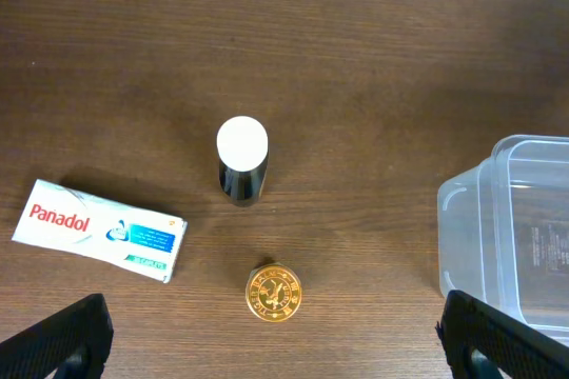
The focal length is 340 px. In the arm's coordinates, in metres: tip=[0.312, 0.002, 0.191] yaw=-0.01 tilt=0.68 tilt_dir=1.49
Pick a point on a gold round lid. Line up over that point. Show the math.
Gold round lid: at (274, 285)
Where the gripper would land: (264, 283)
Gap right in the picture ≈ 0.007 m
Gap up in the picture ≈ -0.002 m
Picture right, in the arm's axes = (cos(yaw), sin(yaw)) = (cos(-0.01), sin(-0.01)) = (1.000, -0.010)
Picture up, in the arm's axes = (-sin(yaw), cos(yaw)) = (0.010, 1.000)
Move = gap right * picture right + gap up * picture up = 0.007 * (1.000, -0.010) + (-0.002) * (0.010, 1.000) = (0.007, -0.002) m
New position = tip + move = (0.312, 0.002) + (0.007, -0.002) = (0.319, 0.000) m
Length of the move = sqrt(0.007^2 + (-0.002)^2) = 0.007 m
Lined up to begin with (within 0.02 m)? 0.007 < 0.02, so yes
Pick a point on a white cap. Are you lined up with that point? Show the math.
White cap: at (241, 135)
Where the gripper would land: (264, 283)
Gap right in the picture ≈ -0.017 m
Gap up in the picture ≈ 0.087 m
Picture right, in the arm's axes = (cos(yaw), sin(yaw)) = (cos(-0.01), sin(-0.01)) = (1.000, -0.010)
Picture up, in the arm's axes = (-sin(yaw), cos(yaw)) = (0.010, 1.000)
Move = gap right * picture right + gap up * picture up = -0.017 * (1.000, -0.010) + 0.087 * (0.010, 1.000) = (-0.016, 0.087) m
New position = tip + move = (0.312, 0.002) + (-0.016, 0.087) = (0.296, 0.089) m
Length of the move = sqrt((-0.016)^2 + 0.087^2) = 0.088 m
Lined up (within 0.02 m)? 0.088 >= 0.02, so no
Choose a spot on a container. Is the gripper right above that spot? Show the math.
Container: at (527, 205)
Where the gripper would land: (264, 283)
Gap right in the picture ≈ 0.250 m
Gap up in the picture ≈ 0.071 m
Picture right, in the arm's axes = (cos(yaw), sin(yaw)) = (cos(-0.01), sin(-0.01)) = (1.000, -0.010)
Picture up, in the arm's axes = (-sin(yaw), cos(yaw)) = (0.010, 1.000)
Move = gap right * picture right + gap up * picture up = 0.250 * (1.000, -0.010) + 0.071 * (0.010, 1.000) = (0.251, 0.068) m
New position = tip + move = (0.312, 0.002) + (0.251, 0.068) = (0.563, 0.070) m
Length of the move = sqrt(0.251^2 + 0.068^2) = 0.260 m
Lined up (within 0.02 m)? 0.260 >= 0.02, so no
